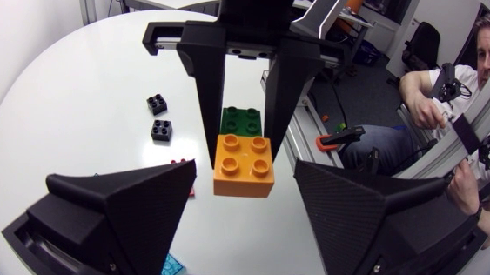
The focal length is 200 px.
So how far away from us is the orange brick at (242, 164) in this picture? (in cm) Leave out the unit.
11.1
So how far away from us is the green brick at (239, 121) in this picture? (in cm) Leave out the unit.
13.7
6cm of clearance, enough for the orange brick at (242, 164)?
Yep.
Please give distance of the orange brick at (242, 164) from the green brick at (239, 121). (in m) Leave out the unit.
0.035
